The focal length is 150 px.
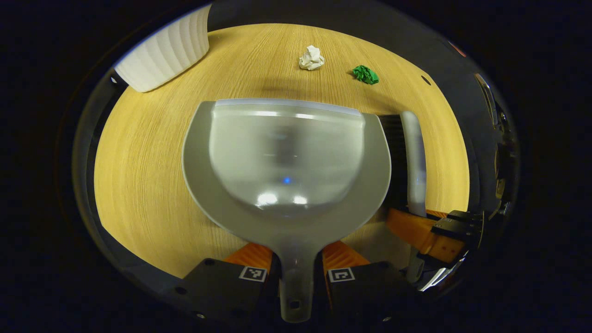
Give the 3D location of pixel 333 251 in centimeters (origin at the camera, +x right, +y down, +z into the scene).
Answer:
(2.8, 7.0, 9.1)

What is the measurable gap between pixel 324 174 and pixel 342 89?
5.69 inches

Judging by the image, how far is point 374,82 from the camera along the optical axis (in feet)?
0.584

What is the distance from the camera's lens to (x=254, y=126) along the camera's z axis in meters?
0.144

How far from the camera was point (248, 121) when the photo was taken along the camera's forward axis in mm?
143

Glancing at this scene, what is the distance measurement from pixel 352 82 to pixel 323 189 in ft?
0.633

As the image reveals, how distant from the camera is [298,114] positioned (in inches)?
5.87

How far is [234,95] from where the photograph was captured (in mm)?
154

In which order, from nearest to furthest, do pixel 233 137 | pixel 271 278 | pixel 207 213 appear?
1. pixel 271 278
2. pixel 207 213
3. pixel 233 137

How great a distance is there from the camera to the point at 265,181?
14.0 cm

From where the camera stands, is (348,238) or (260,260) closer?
(260,260)

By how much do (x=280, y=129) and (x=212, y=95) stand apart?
11.4 centimetres

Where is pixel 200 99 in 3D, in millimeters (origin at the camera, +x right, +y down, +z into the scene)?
(-127, -106, 146)

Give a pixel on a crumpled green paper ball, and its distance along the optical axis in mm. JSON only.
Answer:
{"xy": [365, 74], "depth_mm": 170}

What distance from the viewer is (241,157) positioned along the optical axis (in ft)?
0.459

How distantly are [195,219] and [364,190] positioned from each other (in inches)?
7.16

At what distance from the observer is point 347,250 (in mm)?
91

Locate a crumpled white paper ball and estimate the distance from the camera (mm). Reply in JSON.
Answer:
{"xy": [311, 58], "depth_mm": 157}

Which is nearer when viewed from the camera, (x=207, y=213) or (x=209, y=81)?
(x=207, y=213)
